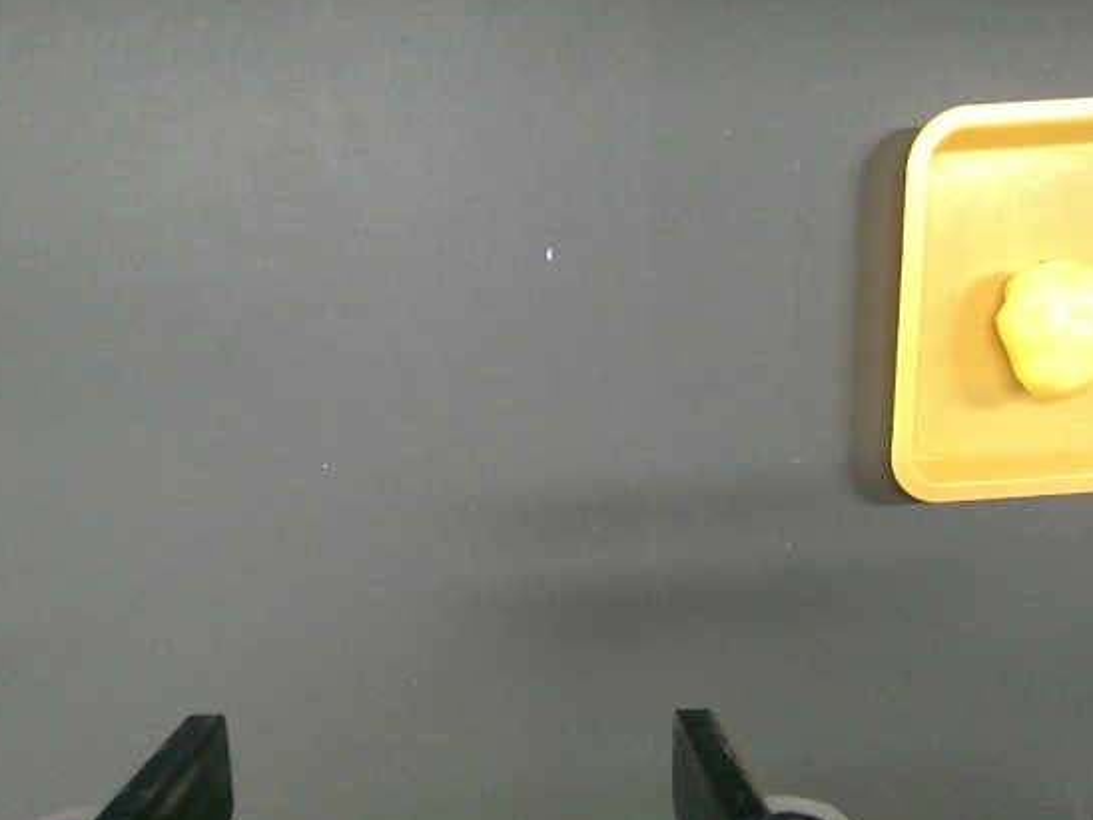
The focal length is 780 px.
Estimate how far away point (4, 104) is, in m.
0.501
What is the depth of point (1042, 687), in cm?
61.5
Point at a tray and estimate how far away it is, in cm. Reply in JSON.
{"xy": [914, 384], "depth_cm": 53.8}
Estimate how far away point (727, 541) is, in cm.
58.1
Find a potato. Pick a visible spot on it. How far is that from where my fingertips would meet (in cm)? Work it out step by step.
Where the fingertips would meet: at (454, 763), depth ≈ 16.4 cm
Potato: at (1058, 330), depth ≈ 49.9 cm
Ahead = object depth − fingertip depth = 49.9 − 16.4 = 33.5 cm
Right of the fingertips ≈ 37.2 cm
Down from the fingertips ≈ -15.4 cm
Distance = √(ahead² + right² + down²) = √(33.5² + 37.2² + (-15.4)²) = 52.4 cm
